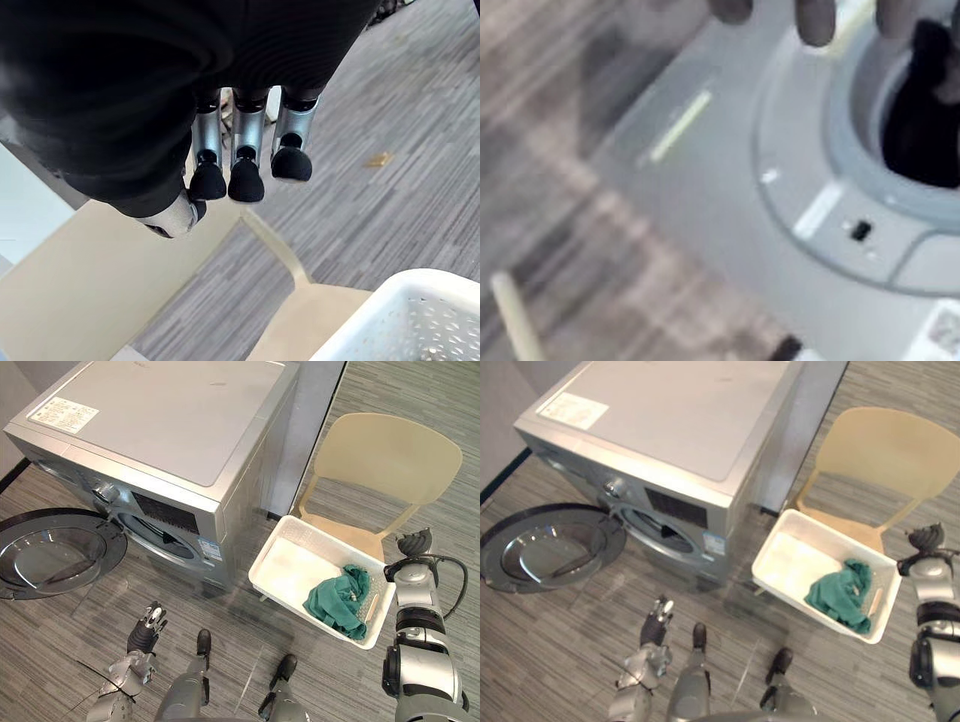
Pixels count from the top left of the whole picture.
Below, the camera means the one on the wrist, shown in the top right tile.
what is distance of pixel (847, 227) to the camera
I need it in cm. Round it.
36
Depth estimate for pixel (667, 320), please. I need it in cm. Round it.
84
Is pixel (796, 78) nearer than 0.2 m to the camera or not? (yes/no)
No.
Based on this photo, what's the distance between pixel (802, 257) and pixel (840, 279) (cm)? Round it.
4
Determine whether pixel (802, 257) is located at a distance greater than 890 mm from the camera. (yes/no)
No.
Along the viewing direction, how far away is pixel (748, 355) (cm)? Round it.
95
